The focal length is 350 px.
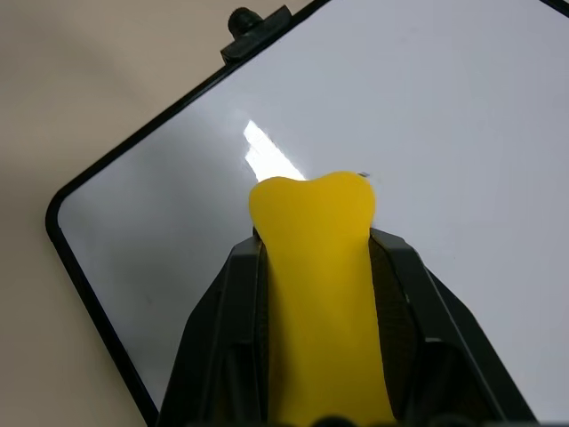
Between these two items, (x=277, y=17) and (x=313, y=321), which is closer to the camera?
(x=313, y=321)

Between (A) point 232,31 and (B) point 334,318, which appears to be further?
(A) point 232,31

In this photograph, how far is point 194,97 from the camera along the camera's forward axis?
0.127 metres

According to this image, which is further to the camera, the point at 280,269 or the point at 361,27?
the point at 361,27

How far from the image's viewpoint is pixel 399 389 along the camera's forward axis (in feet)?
0.227

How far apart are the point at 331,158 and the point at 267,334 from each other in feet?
0.204

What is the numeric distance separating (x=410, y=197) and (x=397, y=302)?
48 mm

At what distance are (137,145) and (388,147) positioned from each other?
86mm

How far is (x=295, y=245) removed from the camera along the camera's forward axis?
0.299 ft

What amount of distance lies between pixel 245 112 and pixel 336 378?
8.9 cm

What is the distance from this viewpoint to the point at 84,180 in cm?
12.1

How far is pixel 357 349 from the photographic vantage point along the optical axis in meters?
0.083

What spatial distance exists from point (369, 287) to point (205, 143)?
0.238 feet

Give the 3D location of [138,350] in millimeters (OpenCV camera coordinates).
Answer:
(-41, 39, 100)

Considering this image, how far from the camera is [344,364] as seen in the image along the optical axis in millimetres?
82

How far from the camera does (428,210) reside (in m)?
0.106

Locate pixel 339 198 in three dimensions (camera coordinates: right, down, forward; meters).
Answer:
(0.016, -0.004, 0.096)

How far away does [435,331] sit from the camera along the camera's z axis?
62mm

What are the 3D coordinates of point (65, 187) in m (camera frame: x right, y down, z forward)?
(-0.075, -0.009, 0.121)

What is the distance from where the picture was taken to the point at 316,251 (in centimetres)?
9.1

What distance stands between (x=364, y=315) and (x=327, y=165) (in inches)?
1.99
